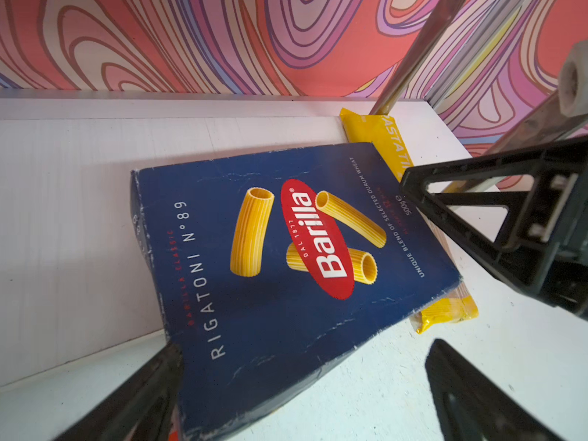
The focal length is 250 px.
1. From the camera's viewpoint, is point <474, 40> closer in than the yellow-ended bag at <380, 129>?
No.
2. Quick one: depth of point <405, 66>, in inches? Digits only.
11.9
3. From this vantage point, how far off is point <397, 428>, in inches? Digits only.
9.9
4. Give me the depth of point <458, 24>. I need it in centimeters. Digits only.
52.5
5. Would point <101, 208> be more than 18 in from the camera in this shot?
No.
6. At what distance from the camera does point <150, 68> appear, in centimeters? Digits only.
36.7
